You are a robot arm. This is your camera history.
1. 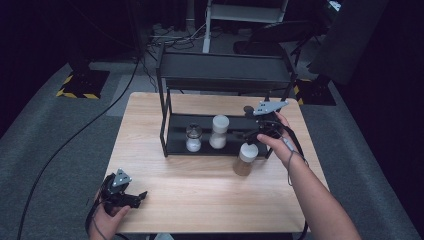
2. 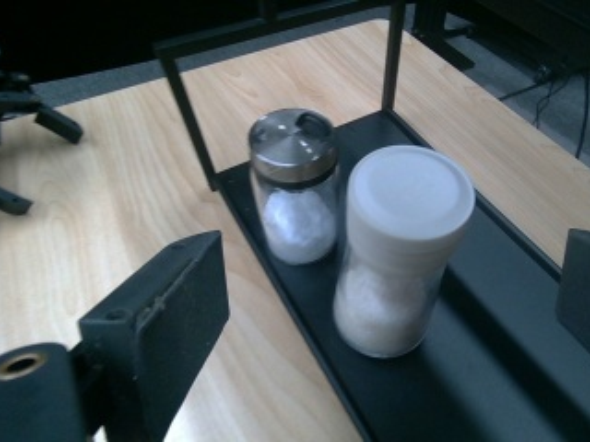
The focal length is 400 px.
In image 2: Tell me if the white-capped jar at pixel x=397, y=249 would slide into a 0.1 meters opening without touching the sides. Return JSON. {"value": true}
